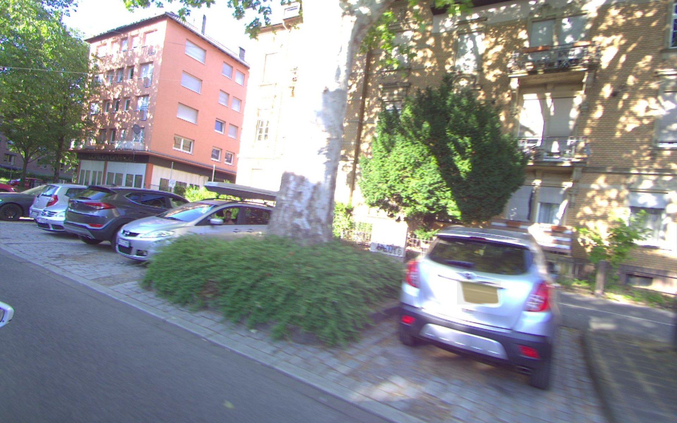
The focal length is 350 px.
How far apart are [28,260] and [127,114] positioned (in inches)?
1178

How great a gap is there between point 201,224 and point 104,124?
112 ft

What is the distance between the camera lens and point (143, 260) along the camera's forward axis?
7022 mm

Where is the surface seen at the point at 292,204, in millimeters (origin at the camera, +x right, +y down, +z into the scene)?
(-834, -271, 6085)

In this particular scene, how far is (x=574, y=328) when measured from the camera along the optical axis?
6.54 meters

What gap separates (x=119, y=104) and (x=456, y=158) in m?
33.3

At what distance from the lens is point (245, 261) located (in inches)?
194

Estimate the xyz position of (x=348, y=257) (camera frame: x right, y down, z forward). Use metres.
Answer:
(0.15, 0.62, 6.08)

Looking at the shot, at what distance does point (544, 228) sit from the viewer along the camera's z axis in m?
12.9

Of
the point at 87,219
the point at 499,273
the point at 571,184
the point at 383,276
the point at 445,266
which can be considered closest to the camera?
the point at 499,273

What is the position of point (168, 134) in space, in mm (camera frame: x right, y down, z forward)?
(-15259, -7429, 30885)

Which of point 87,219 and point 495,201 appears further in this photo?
point 495,201

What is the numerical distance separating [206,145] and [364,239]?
949 inches

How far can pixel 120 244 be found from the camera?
23.6 ft

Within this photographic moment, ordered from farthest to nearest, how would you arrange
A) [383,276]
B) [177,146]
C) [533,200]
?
[177,146] → [533,200] → [383,276]

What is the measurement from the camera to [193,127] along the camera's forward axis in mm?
33006

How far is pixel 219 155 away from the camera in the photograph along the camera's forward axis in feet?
120

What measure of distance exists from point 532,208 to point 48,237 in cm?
1590

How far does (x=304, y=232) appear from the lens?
6.12m

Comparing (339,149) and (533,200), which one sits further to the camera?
(533,200)

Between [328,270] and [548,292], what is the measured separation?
2571mm

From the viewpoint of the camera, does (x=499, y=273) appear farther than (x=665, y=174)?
No

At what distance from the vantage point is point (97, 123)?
114 feet
